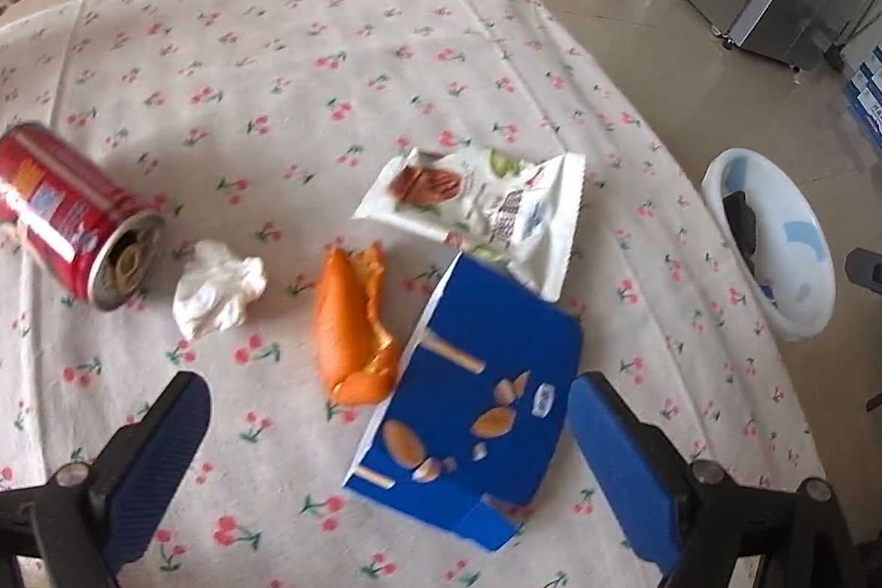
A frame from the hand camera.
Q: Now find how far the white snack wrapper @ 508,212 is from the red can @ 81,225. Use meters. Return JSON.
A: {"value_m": 0.185}
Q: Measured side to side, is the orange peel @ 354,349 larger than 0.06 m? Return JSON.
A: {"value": false}
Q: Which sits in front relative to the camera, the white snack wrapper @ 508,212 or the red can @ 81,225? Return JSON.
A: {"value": "red can"}
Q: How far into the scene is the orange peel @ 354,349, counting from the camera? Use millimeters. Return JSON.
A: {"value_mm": 167}
